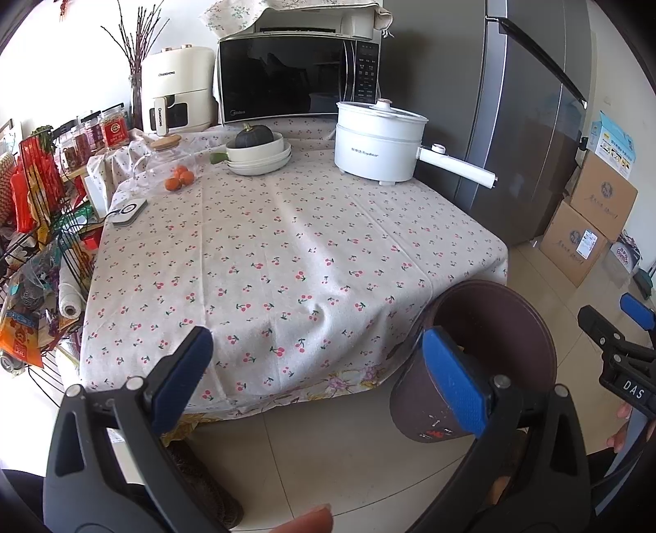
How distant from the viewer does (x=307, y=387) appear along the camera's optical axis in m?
0.36

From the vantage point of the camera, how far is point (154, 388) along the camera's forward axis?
0.202 ft

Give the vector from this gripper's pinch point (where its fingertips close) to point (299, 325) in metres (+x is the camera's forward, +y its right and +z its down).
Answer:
(0.149, -0.020, 0.041)

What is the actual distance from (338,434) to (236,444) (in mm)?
215

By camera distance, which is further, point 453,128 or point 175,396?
point 453,128

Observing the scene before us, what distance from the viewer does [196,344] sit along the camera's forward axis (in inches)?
3.66

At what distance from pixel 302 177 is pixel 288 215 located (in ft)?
0.57

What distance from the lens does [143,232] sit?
15.71 inches

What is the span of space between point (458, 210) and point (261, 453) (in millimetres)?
680

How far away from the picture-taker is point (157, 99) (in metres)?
0.47

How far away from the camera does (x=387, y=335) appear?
0.33 metres

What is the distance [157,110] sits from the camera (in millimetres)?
494

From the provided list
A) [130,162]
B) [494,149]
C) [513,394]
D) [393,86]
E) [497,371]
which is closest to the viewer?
[513,394]

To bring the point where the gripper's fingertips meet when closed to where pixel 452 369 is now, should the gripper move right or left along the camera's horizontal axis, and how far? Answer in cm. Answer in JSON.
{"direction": "right", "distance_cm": 5.2}

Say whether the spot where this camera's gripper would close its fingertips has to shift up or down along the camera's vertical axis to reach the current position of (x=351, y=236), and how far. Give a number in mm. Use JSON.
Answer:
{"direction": "up", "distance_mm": 69}

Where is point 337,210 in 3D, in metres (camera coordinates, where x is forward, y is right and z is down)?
(0.461, 0.038, -0.088)

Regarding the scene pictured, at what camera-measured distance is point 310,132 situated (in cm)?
69.5

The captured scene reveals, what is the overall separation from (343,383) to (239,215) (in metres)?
0.35

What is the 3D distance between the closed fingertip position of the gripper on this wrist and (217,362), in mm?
182

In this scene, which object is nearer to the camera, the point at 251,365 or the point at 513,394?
the point at 513,394

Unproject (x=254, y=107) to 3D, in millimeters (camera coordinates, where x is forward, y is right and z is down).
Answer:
(572, -168, -401)

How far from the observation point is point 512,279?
758 mm

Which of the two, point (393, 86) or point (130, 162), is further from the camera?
point (393, 86)

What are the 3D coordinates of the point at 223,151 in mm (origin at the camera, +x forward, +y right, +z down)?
(630, -264, -301)

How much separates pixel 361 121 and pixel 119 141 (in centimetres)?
74.2

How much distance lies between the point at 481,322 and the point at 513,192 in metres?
0.52

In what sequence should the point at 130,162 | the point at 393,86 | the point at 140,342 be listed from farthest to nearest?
the point at 393,86, the point at 130,162, the point at 140,342
